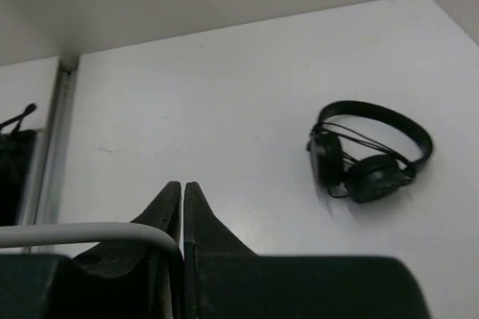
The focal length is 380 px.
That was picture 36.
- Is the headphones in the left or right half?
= right
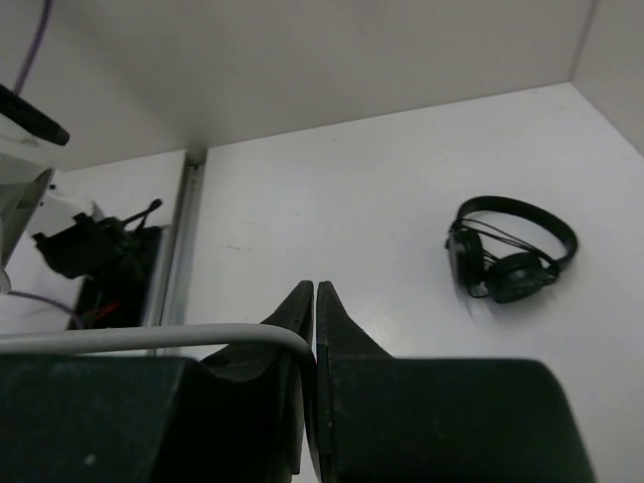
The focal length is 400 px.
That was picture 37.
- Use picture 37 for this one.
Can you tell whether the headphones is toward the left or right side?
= right
